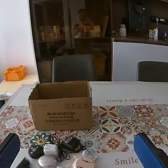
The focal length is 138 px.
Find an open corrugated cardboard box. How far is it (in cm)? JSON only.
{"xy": [61, 111], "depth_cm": 49.3}
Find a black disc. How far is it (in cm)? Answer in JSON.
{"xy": [35, 152], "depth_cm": 42.2}
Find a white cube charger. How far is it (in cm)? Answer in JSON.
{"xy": [50, 150], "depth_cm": 40.9}
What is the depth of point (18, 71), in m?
1.70
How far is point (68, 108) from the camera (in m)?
0.48
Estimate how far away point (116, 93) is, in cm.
79.5
